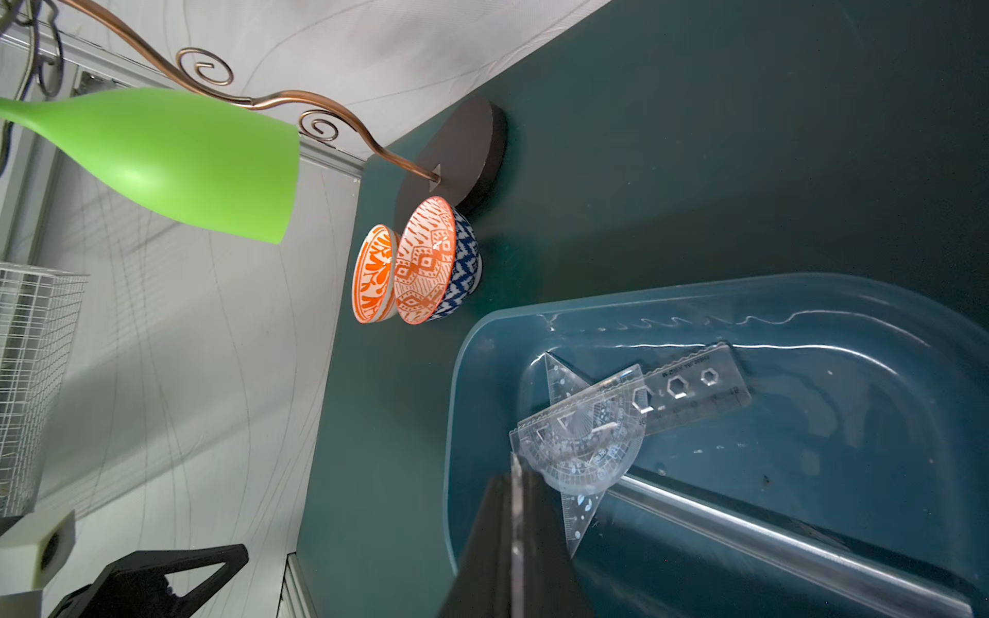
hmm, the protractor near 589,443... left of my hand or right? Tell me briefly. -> For the protractor near 589,443, it's right.
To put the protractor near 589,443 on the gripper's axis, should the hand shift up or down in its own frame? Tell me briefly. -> Go down.
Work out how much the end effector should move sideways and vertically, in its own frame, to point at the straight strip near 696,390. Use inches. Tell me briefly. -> You'd move 4.1 inches to the right and 1.5 inches down.
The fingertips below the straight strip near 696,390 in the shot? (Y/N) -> Y.
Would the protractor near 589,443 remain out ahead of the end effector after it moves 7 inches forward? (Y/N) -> N
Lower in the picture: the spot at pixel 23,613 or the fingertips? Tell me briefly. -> In the picture, the spot at pixel 23,613 appears lower than the fingertips.
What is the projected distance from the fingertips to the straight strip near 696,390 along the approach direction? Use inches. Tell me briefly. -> Estimated 3.6 inches.
